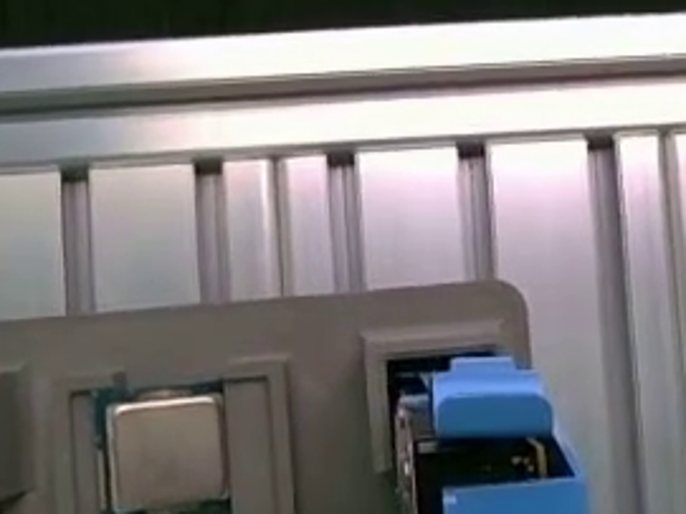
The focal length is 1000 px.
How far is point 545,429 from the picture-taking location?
13.5 cm

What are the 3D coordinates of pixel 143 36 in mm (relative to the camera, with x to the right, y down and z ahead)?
(-218, -244, 1133)

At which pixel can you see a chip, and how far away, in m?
(163, 451), 0.284 m

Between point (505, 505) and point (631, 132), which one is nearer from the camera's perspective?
point (505, 505)

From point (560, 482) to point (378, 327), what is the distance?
0.154 metres

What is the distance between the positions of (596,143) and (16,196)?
17.5 cm

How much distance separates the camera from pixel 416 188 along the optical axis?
0.302 m

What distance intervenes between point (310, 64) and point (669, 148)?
11.3 centimetres

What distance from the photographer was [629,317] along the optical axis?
296mm

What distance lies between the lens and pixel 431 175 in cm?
30.2

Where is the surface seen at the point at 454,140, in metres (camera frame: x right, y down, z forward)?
(0.034, -0.035, 0.302)

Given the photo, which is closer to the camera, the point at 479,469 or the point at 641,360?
the point at 479,469

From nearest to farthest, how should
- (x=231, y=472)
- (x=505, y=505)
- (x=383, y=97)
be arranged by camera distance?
(x=505, y=505), (x=231, y=472), (x=383, y=97)

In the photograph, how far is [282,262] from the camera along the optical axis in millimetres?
303

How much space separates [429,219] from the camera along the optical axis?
0.301 m

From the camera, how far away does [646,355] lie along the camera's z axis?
0.966ft

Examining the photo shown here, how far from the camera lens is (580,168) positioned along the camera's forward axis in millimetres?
299

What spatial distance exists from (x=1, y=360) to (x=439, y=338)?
125mm
